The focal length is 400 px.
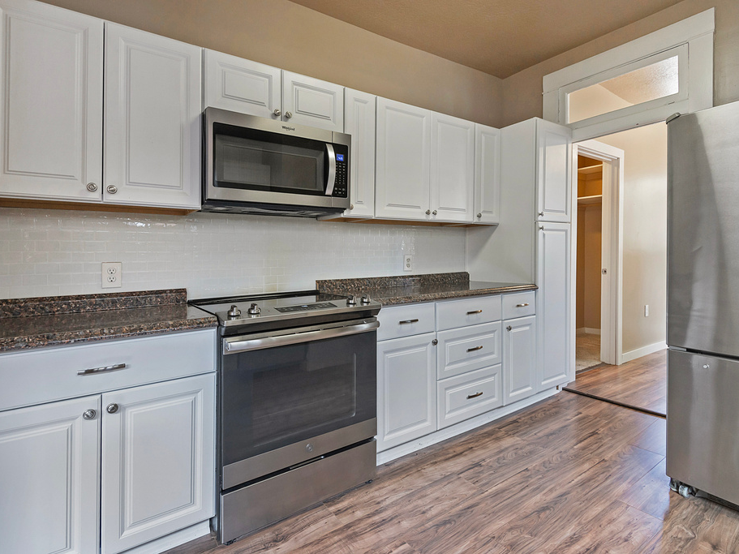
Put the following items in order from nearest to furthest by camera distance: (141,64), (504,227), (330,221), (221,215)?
1. (141,64)
2. (221,215)
3. (330,221)
4. (504,227)

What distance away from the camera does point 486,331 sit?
8.91 feet

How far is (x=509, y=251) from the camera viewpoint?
10.6ft

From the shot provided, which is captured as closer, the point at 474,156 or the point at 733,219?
the point at 733,219

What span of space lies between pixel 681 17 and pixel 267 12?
103 inches

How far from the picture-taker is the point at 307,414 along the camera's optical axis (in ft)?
6.02

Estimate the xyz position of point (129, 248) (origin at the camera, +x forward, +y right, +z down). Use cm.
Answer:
(196, -119, -14)

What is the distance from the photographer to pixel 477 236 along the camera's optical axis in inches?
136

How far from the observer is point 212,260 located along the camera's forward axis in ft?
7.21

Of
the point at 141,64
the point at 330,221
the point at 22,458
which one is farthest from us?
the point at 330,221

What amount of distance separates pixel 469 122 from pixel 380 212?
1.10m

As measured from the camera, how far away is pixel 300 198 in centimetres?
206

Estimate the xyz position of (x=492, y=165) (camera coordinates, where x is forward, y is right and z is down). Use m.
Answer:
(3.21, 0.98, -0.89)

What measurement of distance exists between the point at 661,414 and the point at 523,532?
1.90 metres

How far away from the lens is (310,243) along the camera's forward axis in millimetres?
2564

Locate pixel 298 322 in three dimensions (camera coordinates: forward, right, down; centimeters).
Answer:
(177, -32, 20)

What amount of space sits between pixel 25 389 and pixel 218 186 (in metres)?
1.04

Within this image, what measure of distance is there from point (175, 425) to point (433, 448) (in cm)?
152

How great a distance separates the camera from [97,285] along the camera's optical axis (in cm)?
188

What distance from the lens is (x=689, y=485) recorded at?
1988mm

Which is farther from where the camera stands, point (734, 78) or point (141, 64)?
point (734, 78)

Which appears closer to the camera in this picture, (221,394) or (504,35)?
(221,394)

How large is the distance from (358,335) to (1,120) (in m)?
1.66
